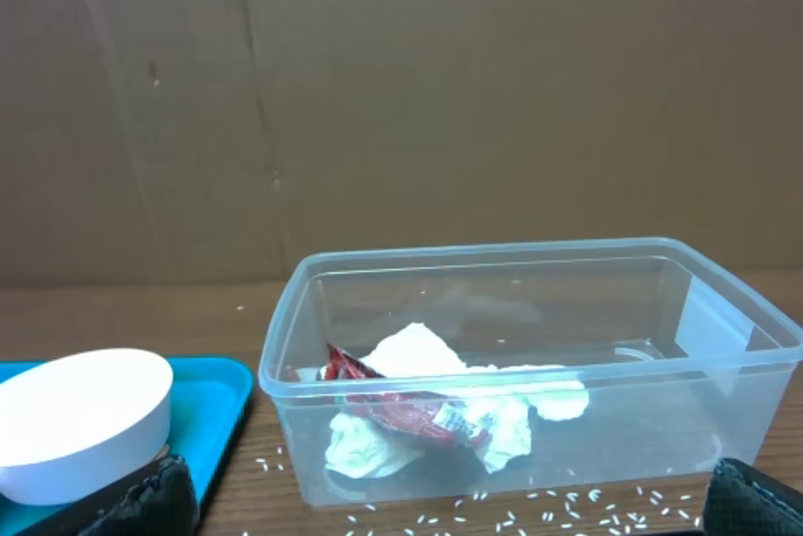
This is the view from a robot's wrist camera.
(1) Q: lateral offset of the red wrapper from the end effector's fingertips. Answer in millimeters. Digits only. Positive means right.
Solution: -13
(2) What is the forward (approach-axis) distance from the jaw tips to the white bowl seen at (65, 426), in millimeters? Digits only.
Solution: 217
(3) Does the end effector have to travel left to line up with the white bowl seen at (65, 426)? Return a boolean.
Solution: true
(4) From this vantage point, how far off is the red wrapper, in millimeters? Digits only.
Solution: 295
